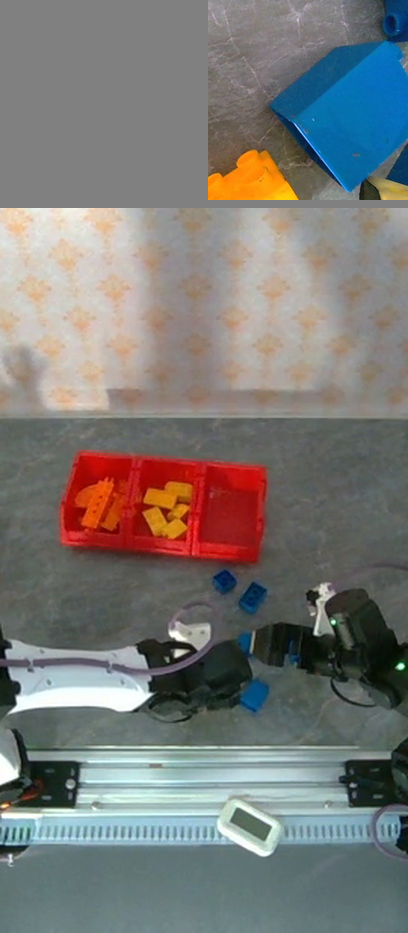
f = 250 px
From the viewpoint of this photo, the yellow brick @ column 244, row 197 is 7.1 centimeters away.
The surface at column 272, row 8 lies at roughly 9.7 centimeters from the camera.
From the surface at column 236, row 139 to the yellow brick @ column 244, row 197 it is 3.2 centimeters.
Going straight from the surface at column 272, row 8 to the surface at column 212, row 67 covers 3.2 centimeters.
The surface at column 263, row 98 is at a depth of 10.0 centimeters.
